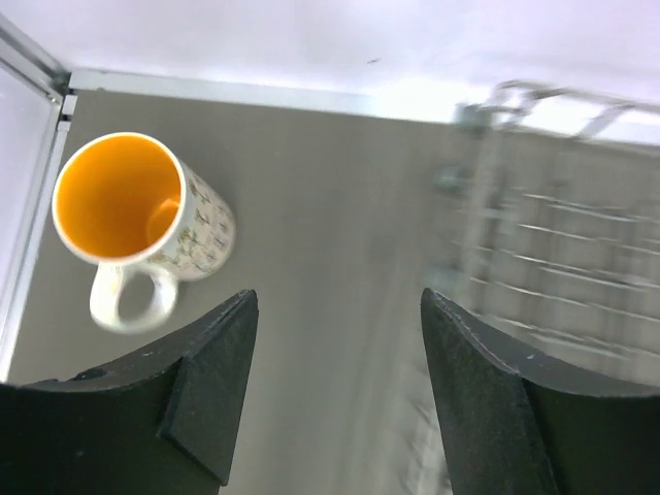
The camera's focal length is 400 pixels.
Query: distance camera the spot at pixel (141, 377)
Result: 7.1 cm
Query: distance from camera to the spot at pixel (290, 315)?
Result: 35.3 cm
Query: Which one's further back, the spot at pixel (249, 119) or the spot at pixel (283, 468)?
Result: The spot at pixel (249, 119)
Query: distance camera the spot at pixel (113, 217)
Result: 30.6 cm
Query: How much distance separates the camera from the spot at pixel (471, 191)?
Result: 36.1 cm
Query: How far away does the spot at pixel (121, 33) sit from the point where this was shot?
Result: 35.2 cm
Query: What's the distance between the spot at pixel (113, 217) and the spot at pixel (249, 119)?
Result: 15.6 cm
